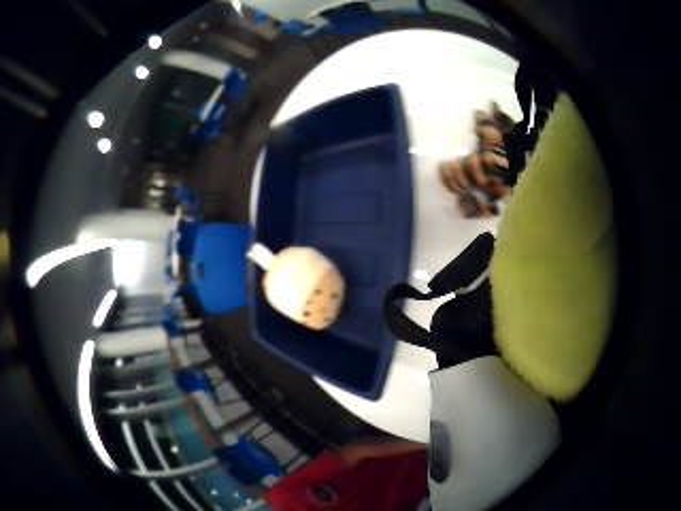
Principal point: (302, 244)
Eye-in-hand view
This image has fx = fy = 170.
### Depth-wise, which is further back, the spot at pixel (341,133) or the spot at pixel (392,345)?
Comparing the spot at pixel (392,345) and the spot at pixel (341,133), the more distant object is the spot at pixel (341,133).

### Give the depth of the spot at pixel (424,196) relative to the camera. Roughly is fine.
In camera coordinates, the spot at pixel (424,196) has a depth of 20 centimetres.

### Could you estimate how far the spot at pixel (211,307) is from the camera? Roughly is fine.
From the lens, the spot at pixel (211,307) is about 68 centimetres away.

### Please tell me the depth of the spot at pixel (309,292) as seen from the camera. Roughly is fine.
The depth at the spot at pixel (309,292) is 21 centimetres.

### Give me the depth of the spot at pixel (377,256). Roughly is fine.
The picture puts the spot at pixel (377,256) at a depth of 24 centimetres.

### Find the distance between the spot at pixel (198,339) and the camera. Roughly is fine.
From the viewpoint of this photo, the spot at pixel (198,339) is 252 centimetres away.

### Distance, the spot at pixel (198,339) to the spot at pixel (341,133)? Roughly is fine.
Measured in 3D, the distance from the spot at pixel (198,339) to the spot at pixel (341,133) is 364 centimetres.

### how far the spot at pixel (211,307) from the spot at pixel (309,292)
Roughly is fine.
Taking depth into account, the spot at pixel (211,307) and the spot at pixel (309,292) are 68 centimetres apart.

